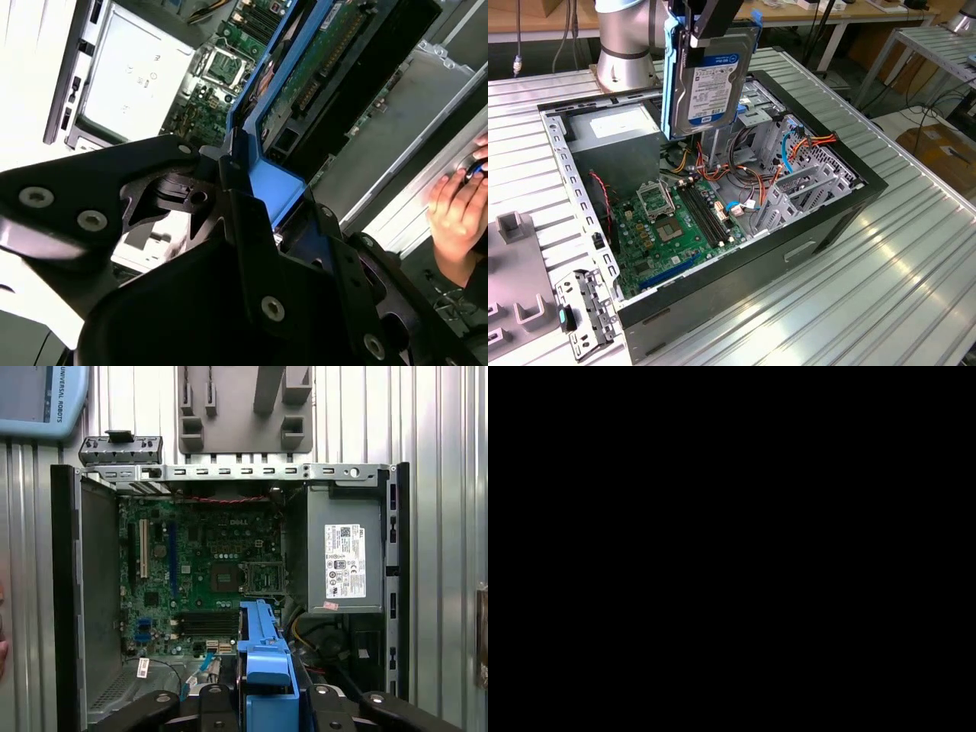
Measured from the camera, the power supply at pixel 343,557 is 12.5 inches away.
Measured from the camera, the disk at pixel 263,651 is 5.3 inches away.
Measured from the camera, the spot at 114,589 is 17.1 inches away.
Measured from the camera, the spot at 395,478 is 12.1 inches away.
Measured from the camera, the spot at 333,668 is 17.4 inches away.
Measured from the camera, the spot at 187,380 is 17.6 inches away.
